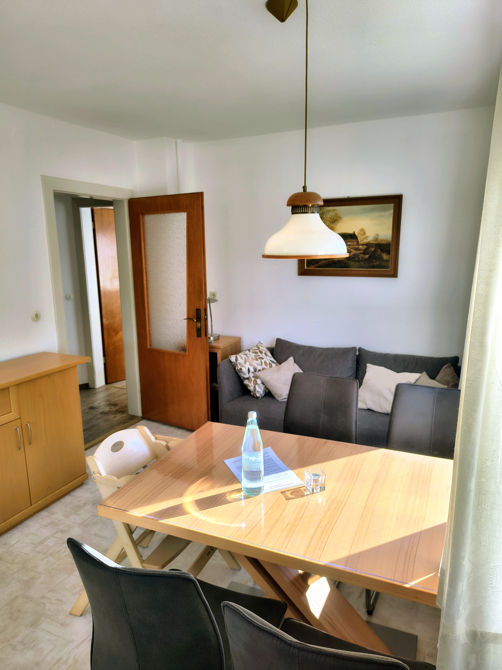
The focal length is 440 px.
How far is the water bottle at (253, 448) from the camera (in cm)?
152.2
